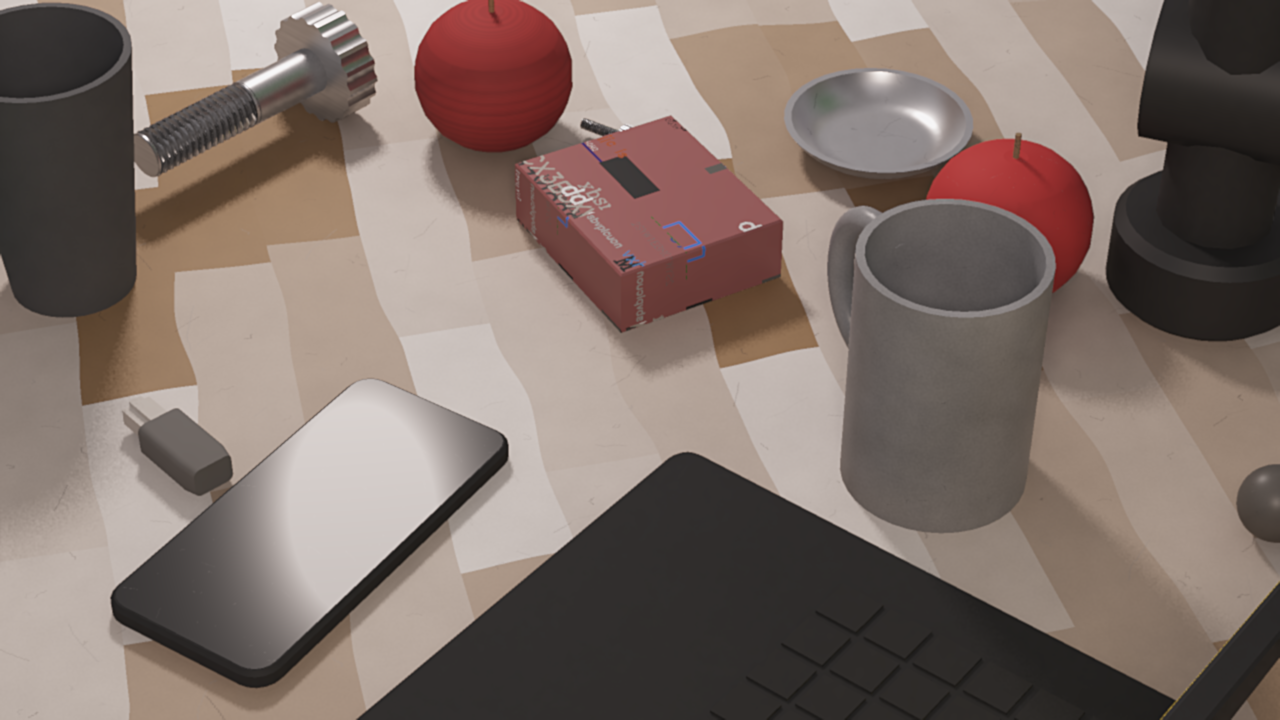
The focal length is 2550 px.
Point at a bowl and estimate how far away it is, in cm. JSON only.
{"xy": [878, 122], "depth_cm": 107.3}
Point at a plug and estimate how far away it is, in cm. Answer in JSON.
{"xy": [179, 446], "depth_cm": 89.3}
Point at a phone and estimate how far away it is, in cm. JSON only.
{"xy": [309, 532], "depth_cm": 86.7}
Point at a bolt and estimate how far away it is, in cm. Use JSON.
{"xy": [301, 74], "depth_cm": 105.1}
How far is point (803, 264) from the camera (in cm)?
100.2
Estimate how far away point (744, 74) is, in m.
1.109
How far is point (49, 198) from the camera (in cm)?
93.0
